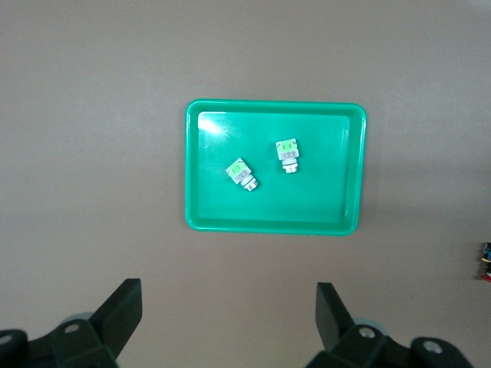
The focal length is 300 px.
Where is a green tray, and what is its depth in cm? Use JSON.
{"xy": [312, 201], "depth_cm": 59.8}
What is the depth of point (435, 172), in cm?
58.5
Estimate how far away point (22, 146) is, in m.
0.593
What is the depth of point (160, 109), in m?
0.577
